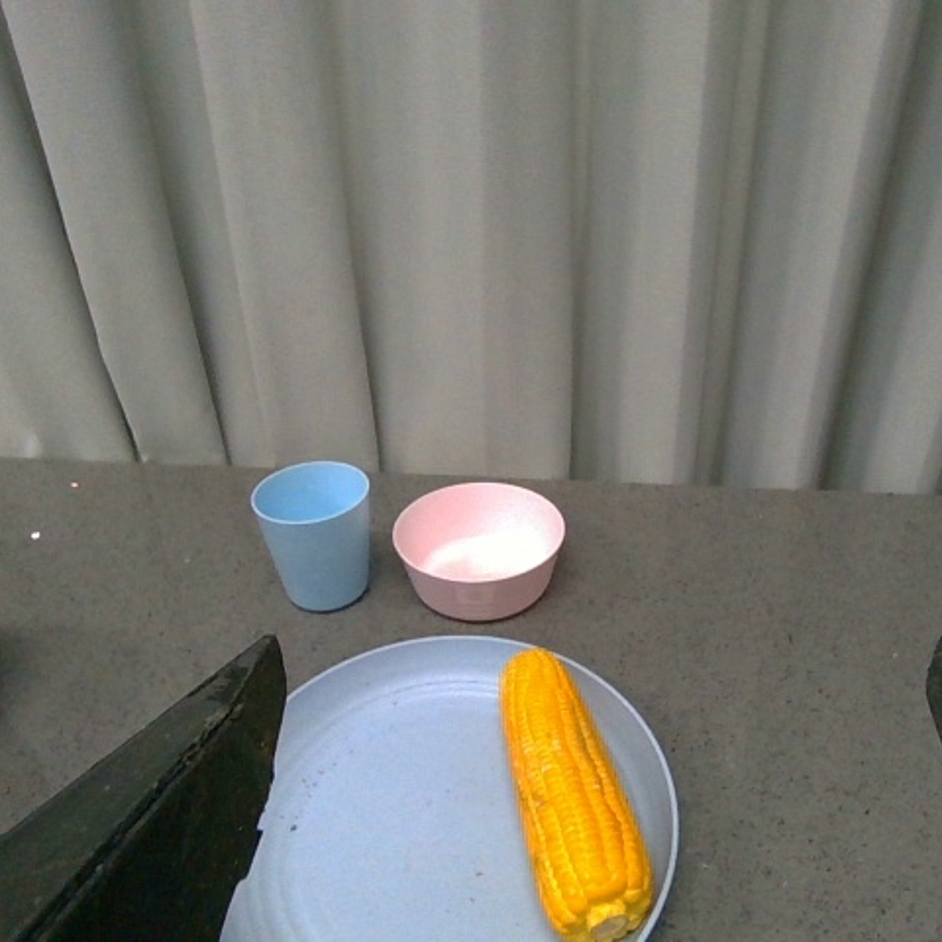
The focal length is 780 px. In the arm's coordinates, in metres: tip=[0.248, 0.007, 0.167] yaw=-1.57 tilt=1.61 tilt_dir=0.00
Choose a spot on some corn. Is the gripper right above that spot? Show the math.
Corn: at (585, 842)
Where the gripper would land: below the image
Gap right in the image ≈ 0.011 m
Gap up in the image ≈ 0.144 m
Image right, in the arm's axes = (cos(yaw), sin(yaw)) = (cos(-1.57), sin(-1.57)) = (0.001, -1.000)
Image up, in the arm's axes = (-sin(yaw), cos(yaw)) = (1.000, 0.001)
Move = gap right * image right + gap up * image up = 0.011 * (0.001, -1.000) + 0.144 * (1.000, 0.001) = (0.144, -0.011) m
New position = tip + move = (0.248, 0.007) + (0.144, -0.011) = (0.392, -0.004) m
Length of the move = sqrt(0.144^2 + (-0.011)^2) = 0.144 m
Lined up (within 0.02 m)? 0.144 >= 0.02, so no
